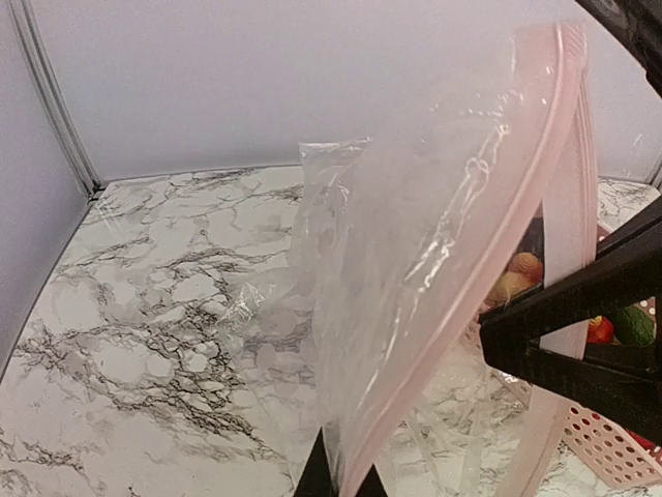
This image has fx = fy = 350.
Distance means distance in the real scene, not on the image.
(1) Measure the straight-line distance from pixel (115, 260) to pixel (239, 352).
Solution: ~9.8 in.
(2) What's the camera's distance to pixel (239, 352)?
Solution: ~13.0 in.
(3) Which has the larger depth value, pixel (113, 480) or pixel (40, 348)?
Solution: Pixel (40, 348).
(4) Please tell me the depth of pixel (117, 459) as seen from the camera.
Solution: ~9.8 in.
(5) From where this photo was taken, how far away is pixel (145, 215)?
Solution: ~18.9 in.
